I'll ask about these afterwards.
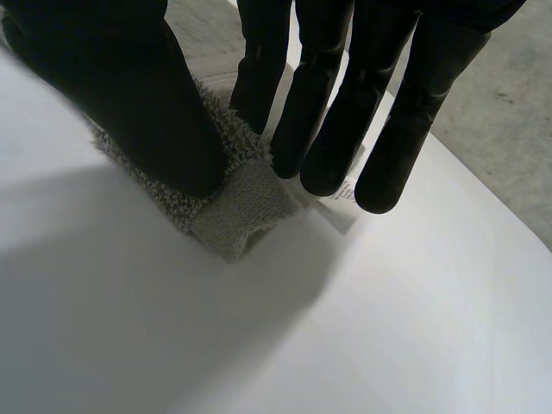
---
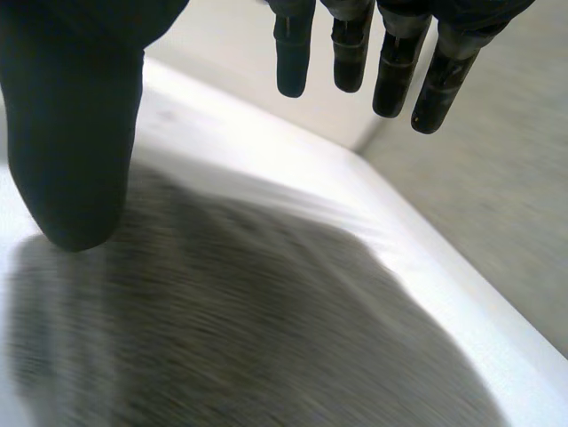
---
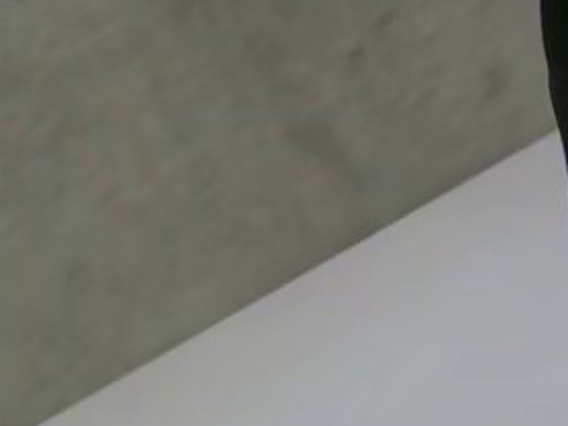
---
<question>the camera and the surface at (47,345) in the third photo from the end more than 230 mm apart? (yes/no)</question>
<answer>No.</answer>
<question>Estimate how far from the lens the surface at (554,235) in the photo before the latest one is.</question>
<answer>569 mm.</answer>
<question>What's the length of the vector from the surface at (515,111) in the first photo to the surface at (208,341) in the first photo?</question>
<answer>558 mm.</answer>
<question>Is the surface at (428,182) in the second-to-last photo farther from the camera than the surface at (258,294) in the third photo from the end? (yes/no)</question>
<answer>Yes.</answer>
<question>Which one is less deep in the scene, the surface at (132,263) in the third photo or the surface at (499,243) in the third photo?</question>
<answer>The surface at (499,243) in the third photo.</answer>
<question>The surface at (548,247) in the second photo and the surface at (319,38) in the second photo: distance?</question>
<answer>561 mm.</answer>
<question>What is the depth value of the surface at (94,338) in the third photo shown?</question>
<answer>682 mm.</answer>
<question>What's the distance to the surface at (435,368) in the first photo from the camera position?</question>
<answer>286 mm.</answer>
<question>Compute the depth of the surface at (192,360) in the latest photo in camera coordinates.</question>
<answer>654 mm.</answer>
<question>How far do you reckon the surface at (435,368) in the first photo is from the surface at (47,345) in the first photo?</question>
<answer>286 mm.</answer>
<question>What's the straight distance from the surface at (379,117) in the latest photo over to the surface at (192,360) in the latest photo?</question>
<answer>272 mm.</answer>
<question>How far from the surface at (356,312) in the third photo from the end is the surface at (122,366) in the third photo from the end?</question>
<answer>172 mm.</answer>
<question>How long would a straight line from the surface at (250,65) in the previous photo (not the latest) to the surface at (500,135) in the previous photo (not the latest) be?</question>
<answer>501 mm.</answer>
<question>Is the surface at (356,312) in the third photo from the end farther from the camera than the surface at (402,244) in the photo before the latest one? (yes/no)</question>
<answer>No.</answer>
